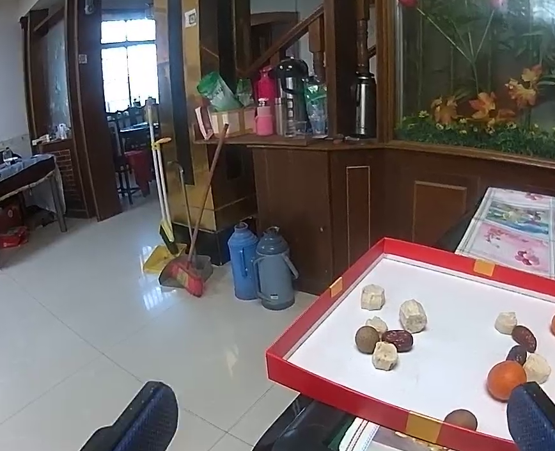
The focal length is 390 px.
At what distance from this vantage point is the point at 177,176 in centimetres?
235.2

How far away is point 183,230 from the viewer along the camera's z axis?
2.456 m

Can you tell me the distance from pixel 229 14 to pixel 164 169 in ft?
3.349

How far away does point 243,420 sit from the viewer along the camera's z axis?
1.224 m

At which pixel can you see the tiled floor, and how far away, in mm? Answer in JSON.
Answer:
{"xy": [28, 348], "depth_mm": 1696}

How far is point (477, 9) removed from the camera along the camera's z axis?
1269 mm

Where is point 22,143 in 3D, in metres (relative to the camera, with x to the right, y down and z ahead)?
(-3.206, -1.084, 4.090)

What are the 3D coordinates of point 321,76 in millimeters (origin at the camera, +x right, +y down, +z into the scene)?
(188, -705, 1761)

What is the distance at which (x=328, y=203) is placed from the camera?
171.0 cm

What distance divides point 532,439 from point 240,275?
73.65 inches

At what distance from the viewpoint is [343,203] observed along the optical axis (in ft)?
5.695

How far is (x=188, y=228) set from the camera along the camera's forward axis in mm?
2395

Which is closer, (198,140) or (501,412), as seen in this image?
(501,412)

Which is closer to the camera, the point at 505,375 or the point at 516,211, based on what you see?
the point at 505,375

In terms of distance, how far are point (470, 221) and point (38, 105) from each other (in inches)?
193.15

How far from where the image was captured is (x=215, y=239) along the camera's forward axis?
2.316m

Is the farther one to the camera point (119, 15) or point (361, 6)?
point (119, 15)

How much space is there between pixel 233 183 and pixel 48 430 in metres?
1.647
